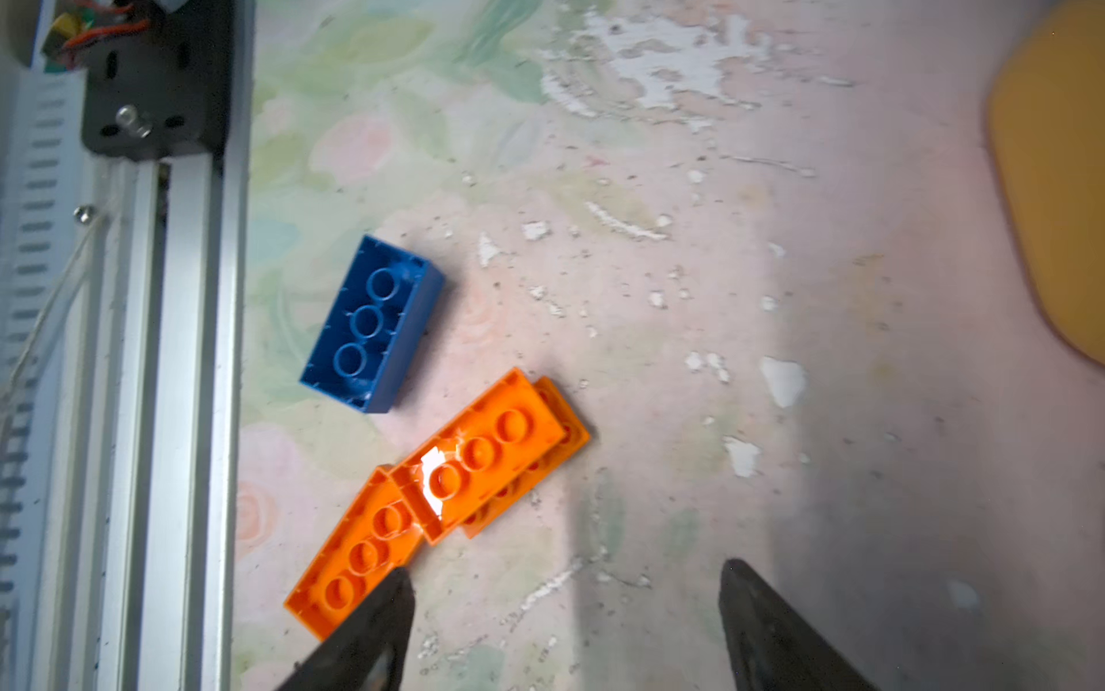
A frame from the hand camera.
After rotating the picture a whole turn, is the orange brick at <577, 435> on the right or left of the blue brick at <366, 344>? Answer: right
For a person standing opposite the camera and facing it, which side of the blue brick at <366, 344> is the orange brick at <577, 435> on from their point of view, right or left? Answer: left
